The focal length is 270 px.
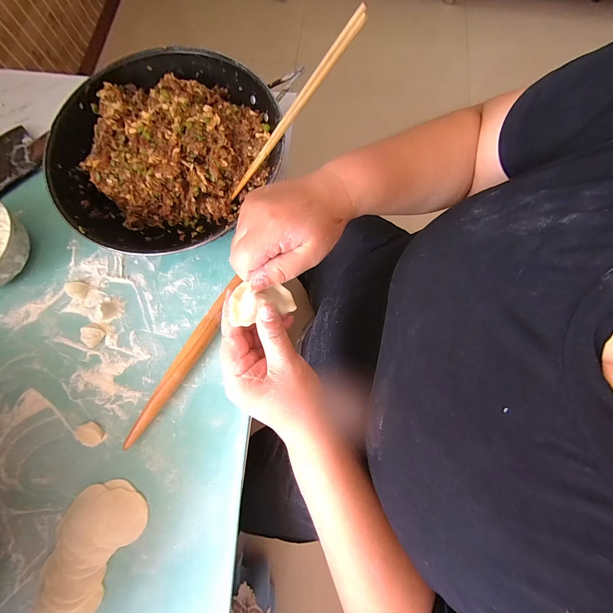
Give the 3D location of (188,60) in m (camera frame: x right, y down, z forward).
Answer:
(-0.174, -0.362, 0.401)

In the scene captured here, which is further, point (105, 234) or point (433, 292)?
point (105, 234)

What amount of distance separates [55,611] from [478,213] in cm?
58.1

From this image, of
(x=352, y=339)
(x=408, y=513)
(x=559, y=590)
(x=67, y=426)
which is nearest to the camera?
(x=559, y=590)

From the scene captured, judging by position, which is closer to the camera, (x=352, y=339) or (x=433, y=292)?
(x=433, y=292)

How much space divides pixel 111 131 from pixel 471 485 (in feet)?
1.802

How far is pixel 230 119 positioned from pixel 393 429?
0.450 m

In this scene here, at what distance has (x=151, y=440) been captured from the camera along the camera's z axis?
0.360 metres

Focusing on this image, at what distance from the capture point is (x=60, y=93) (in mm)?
508

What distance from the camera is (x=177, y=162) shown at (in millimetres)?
380

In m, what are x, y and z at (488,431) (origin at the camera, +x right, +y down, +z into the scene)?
(0.096, 0.066, 0.143)

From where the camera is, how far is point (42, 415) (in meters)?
0.362

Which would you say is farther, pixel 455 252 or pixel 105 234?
pixel 105 234

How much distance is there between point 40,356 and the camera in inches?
15.06

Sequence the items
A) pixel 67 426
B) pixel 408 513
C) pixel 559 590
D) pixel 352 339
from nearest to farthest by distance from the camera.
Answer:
pixel 559 590 < pixel 408 513 < pixel 352 339 < pixel 67 426

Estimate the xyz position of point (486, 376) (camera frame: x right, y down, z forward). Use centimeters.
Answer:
(10.2, 4.0, 15.5)

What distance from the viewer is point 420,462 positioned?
16.2 centimetres

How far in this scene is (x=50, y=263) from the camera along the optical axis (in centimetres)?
41.8

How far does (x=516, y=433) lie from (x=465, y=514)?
49 millimetres

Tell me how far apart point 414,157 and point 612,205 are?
0.149m

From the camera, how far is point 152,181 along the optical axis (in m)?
0.379

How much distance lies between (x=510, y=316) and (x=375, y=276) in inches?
7.48

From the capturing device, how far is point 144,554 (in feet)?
1.083
